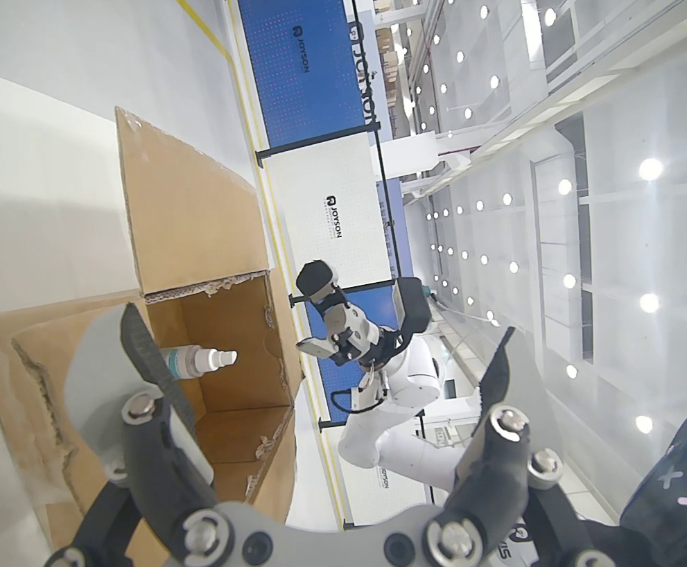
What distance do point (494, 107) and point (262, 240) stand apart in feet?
21.262

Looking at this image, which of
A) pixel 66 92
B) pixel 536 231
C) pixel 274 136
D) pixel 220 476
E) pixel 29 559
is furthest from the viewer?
pixel 536 231

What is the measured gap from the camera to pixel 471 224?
287.98 inches

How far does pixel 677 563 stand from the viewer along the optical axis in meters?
0.346

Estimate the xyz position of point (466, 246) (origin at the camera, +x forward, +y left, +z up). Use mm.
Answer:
(7483, -2722, 811)

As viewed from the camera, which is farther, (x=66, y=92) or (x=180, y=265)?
(x=66, y=92)

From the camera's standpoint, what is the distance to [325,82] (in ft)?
9.637

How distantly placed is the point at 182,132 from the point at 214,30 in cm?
134.1

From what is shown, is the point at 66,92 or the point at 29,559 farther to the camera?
the point at 66,92

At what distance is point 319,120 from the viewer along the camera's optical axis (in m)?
2.985

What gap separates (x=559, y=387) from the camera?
17.366ft

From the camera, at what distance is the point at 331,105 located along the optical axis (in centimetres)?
295.7

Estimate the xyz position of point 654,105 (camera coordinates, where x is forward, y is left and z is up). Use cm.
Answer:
(360.2, -338.7, 195.4)

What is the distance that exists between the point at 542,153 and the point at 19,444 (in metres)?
6.283

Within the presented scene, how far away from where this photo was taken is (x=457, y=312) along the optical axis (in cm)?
767.0

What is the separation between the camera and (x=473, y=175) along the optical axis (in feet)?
22.678

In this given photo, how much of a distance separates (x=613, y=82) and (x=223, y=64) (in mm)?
4348

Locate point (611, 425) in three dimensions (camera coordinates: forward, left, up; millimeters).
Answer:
(4399, -3760, -1961)

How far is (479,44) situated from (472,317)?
5043 mm

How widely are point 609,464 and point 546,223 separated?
3.625m

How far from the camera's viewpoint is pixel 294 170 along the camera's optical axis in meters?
3.066

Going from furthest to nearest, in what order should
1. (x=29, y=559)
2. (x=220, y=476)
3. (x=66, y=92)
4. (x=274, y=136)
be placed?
(x=274, y=136)
(x=66, y=92)
(x=220, y=476)
(x=29, y=559)

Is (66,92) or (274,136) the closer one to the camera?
(66,92)
